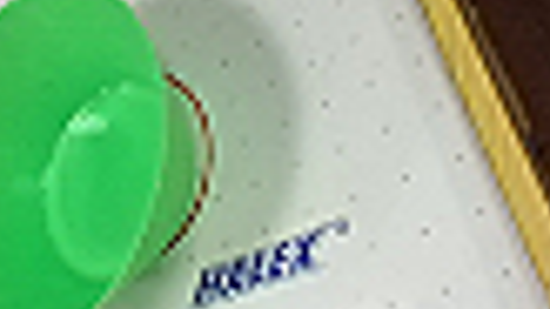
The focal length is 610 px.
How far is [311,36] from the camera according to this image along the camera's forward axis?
31.8cm

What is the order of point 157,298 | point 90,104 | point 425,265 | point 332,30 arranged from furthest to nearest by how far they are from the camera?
point 90,104 → point 157,298 → point 332,30 → point 425,265

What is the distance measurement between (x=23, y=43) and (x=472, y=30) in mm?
257

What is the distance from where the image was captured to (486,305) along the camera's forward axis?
0.253m

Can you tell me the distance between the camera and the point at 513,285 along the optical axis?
0.249 m

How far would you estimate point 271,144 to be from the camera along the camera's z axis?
321mm

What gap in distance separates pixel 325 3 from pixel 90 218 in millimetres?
195

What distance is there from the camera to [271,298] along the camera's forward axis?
30.7cm

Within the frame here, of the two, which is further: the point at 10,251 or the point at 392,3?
the point at 10,251

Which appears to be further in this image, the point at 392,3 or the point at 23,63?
the point at 23,63

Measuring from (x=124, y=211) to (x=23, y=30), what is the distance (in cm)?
12.6

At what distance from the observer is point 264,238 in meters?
0.314

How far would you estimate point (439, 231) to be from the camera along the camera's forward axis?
0.268 m

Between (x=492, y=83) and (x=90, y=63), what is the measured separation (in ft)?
0.771

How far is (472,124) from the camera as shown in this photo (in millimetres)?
266

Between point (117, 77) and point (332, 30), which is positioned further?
point (117, 77)

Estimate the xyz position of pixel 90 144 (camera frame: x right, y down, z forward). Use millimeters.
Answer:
(-120, -7, 386)

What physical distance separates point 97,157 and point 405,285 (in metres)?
0.209

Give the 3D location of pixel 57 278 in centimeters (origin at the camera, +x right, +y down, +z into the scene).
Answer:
(-13.1, 7.5, 36.2)

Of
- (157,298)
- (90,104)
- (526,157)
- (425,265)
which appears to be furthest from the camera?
(90,104)

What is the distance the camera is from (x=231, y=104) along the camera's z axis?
0.339 m

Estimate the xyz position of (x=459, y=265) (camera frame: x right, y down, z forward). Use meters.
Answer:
(0.075, 0.045, 0.261)
